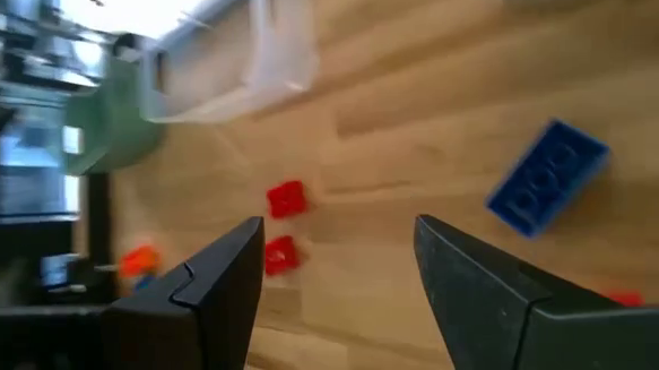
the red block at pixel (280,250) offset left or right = 4 centimetres to the left
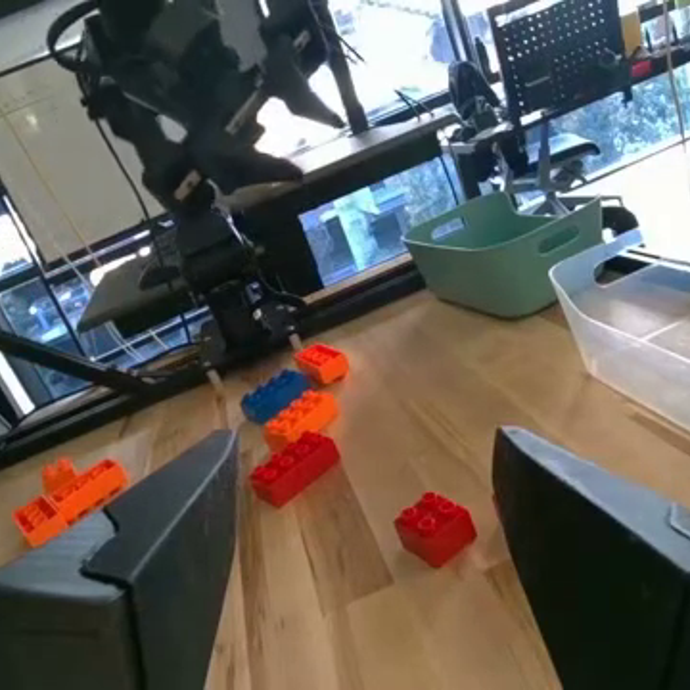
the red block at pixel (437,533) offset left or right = 6 centimetres to the right
